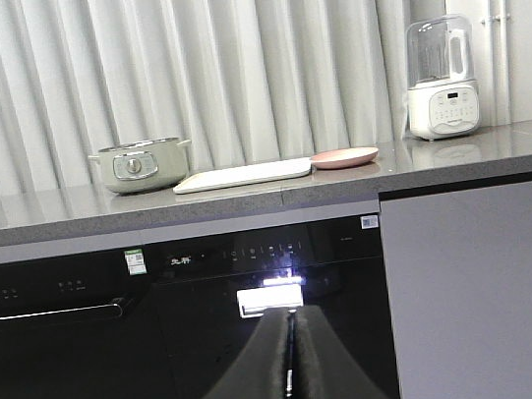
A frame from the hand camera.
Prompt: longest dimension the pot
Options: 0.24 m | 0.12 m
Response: 0.24 m

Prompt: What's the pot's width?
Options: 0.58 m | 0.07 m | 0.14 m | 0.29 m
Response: 0.14 m

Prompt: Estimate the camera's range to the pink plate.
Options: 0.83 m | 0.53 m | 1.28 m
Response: 1.28 m

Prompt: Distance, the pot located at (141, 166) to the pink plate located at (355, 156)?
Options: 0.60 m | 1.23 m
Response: 0.60 m

